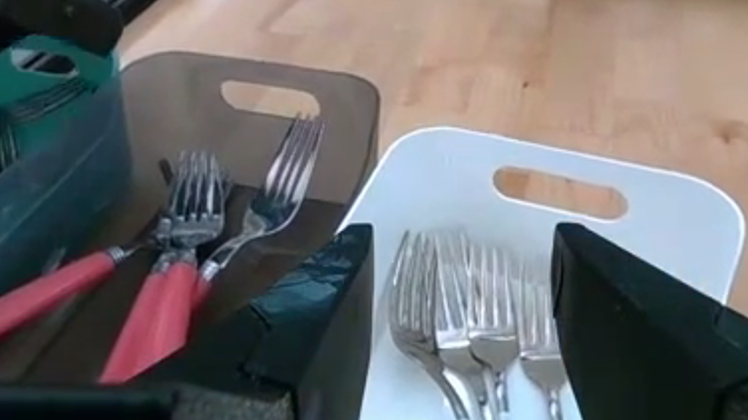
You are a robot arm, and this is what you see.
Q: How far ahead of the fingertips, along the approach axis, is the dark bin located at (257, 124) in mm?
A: 237
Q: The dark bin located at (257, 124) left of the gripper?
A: Yes
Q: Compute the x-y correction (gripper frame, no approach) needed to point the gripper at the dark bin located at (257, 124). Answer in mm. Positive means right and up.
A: -87, -51
